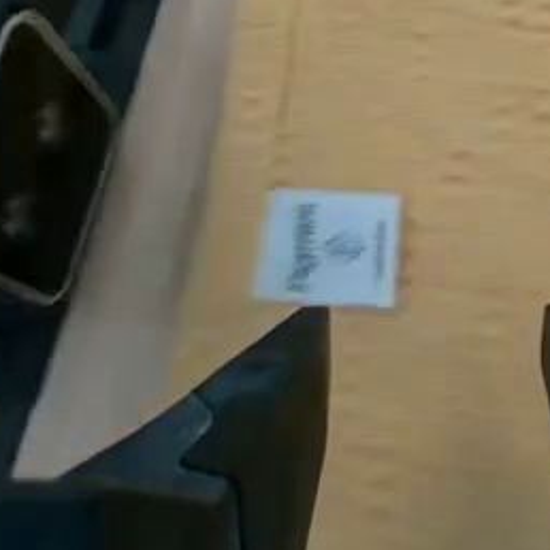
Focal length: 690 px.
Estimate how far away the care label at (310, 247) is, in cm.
14.9
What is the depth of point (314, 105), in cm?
16.0
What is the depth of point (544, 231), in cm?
15.3
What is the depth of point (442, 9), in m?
0.168
